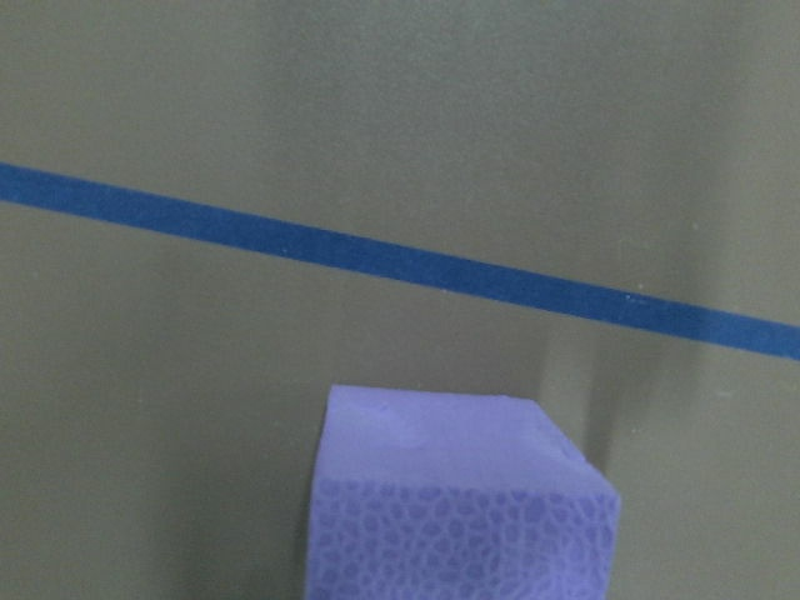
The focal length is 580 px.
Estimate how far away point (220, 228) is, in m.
0.16
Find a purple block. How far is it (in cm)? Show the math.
Pixel: (456, 496)
Edge pixels: (312, 492), (618, 512)
Size in pixels = √((618 − 312)² + (512 − 492)²) = 307 px
Actual size ≈ 6.0 cm
Depth = focal length × actual size ÷ size in pixels = 580 × 6.0 ÷ 307 = 11.3 cm
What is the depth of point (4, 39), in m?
0.15
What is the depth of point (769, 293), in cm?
16.9
